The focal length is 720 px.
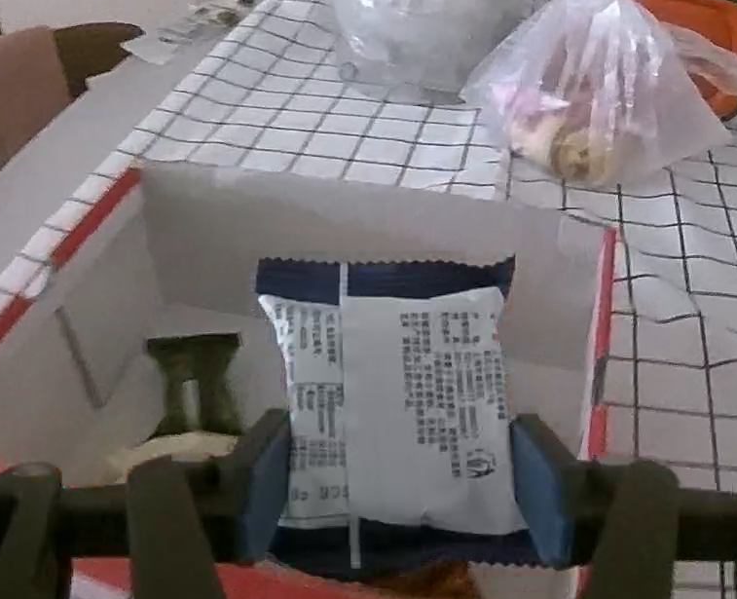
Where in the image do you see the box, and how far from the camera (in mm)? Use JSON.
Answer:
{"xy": [601, 317], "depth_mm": 301}

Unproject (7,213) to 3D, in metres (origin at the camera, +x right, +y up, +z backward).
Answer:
(-0.306, 0.068, -0.557)

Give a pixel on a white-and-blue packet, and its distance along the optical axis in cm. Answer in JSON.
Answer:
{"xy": [396, 394], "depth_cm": 13.4}

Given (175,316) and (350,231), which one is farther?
(175,316)

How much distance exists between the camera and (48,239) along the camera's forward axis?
51.9cm

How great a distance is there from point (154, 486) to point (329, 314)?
61 millimetres

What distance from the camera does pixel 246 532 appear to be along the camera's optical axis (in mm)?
94

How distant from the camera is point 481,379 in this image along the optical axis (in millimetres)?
135

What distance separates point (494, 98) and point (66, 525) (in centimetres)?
56.7

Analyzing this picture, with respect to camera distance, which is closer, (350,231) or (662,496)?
(662,496)

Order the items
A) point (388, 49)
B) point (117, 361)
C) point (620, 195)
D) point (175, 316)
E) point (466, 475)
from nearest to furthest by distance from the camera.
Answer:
1. point (466, 475)
2. point (117, 361)
3. point (175, 316)
4. point (620, 195)
5. point (388, 49)

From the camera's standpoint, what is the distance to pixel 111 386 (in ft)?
1.34

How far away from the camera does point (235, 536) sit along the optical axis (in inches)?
3.67

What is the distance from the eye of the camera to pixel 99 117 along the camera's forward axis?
2.221ft

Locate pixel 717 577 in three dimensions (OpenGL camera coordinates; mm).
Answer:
(166, -137, -305)

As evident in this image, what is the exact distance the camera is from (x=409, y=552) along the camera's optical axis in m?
0.13

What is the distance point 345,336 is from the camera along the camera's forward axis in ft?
0.46

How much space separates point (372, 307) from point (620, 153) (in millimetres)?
448

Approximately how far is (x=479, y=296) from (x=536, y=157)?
0.46m
